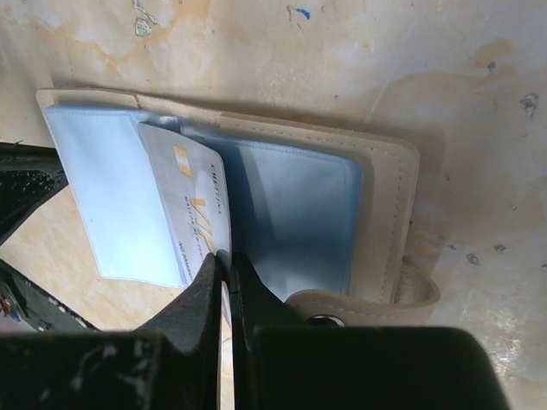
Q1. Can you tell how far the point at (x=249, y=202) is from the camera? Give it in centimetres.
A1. The depth is 12.9 cm.

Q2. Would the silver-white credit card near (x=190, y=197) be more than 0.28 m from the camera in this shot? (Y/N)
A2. N

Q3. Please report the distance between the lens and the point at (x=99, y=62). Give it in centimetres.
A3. About 14.1 cm.

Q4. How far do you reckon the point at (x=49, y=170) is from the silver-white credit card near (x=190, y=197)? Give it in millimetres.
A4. Roughly 85 mm.

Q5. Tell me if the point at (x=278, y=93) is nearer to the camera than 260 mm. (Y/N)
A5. Y

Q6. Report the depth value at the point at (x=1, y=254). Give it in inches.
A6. The point at (x=1, y=254) sits about 15.2 in away.

